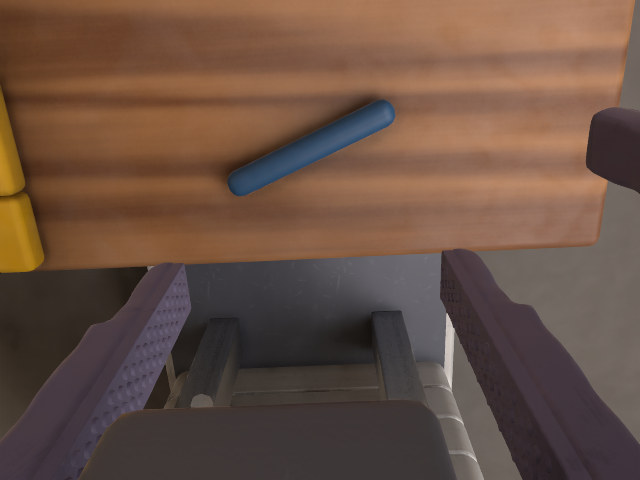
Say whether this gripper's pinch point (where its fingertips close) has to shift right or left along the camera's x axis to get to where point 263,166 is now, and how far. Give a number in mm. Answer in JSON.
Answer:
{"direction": "left", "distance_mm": 34}

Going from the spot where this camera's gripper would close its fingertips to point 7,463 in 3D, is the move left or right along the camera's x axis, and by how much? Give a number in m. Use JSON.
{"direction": "left", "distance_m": 0.050}

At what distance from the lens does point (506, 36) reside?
32.4 centimetres

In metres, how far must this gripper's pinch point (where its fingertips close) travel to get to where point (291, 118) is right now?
0.198

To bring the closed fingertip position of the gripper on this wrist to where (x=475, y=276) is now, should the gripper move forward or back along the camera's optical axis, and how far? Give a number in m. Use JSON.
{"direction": "back", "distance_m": 0.024}

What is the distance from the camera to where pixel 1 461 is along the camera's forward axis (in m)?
0.088

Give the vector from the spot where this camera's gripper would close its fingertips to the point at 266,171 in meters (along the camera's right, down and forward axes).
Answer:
(-0.033, -0.057, 0.169)

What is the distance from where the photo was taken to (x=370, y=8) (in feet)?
1.046

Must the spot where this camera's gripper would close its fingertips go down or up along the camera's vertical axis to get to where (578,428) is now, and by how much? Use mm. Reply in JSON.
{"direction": "down", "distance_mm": 19}

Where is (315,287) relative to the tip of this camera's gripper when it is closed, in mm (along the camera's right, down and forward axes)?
(-6, 73, 773)

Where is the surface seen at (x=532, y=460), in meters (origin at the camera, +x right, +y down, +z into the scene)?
(0.038, 0.040, 0.094)

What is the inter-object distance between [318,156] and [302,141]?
0.046 feet

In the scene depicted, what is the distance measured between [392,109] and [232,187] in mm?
114

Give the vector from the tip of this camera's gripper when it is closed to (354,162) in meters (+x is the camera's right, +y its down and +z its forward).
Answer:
(0.025, -0.065, 0.185)

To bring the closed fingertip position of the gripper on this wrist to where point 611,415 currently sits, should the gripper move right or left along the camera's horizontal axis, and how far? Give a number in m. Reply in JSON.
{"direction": "right", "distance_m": 0.053}

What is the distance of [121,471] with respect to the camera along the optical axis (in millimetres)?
42

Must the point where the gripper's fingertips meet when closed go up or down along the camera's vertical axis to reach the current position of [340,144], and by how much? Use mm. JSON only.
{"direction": "up", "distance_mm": 74}

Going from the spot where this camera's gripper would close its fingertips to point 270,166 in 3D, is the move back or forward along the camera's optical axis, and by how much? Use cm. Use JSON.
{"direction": "forward", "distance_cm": 16.8}

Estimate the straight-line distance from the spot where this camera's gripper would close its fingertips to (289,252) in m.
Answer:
0.210

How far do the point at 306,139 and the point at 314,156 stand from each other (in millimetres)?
12
